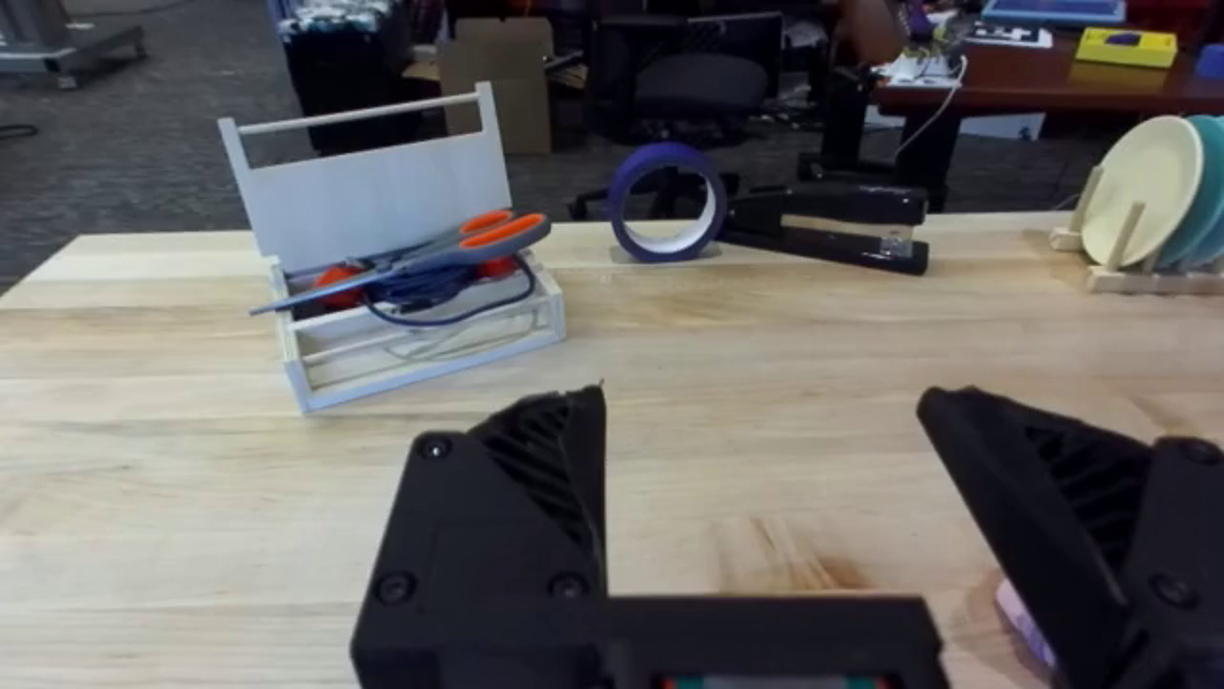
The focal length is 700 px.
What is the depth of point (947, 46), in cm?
136.9
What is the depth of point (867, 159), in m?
3.043
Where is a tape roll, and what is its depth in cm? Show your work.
Pixel: (656, 249)
Edge pixels: (667, 144), (667, 261)
Size in the image = 261 − 144 = 117 px
Actual size ≈ 9.7 cm
Depth = focal length × actual size ÷ size in the image = 700 × 9.7 ÷ 117 = 58.0 cm
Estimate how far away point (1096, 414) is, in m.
0.433
